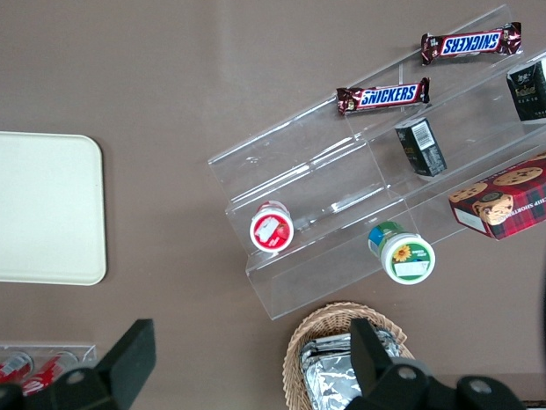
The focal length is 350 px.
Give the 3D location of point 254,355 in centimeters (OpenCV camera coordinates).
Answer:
(-3.3, 27.1, 63.4)

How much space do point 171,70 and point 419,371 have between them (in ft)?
1.82

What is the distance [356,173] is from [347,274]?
0.543ft

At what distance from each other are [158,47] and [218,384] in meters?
0.59

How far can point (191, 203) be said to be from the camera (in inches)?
23.05

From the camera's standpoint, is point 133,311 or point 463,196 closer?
point 463,196

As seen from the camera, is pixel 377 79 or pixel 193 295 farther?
pixel 193 295

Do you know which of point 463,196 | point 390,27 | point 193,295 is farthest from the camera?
point 193,295

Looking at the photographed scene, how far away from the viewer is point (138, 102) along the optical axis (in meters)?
0.56

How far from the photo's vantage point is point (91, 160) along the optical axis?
0.58 m

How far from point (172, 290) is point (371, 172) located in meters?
0.40

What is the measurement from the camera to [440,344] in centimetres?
62.4

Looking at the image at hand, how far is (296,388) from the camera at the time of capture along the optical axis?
60.6cm

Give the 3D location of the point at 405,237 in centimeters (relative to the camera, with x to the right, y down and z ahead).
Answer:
(13.1, 3.3, 34.4)

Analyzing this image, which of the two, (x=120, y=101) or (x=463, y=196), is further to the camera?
(x=120, y=101)

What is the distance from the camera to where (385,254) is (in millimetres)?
352

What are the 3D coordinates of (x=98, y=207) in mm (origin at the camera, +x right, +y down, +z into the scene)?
(-294, 4, 593)

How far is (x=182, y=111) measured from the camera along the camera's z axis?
55.9 cm

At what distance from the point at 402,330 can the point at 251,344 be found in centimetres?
27.0

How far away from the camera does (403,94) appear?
50.6 centimetres

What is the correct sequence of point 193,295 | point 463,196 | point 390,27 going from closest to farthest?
point 463,196 < point 390,27 < point 193,295

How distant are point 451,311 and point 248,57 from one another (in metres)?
0.55

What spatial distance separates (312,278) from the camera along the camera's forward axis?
54.8 centimetres
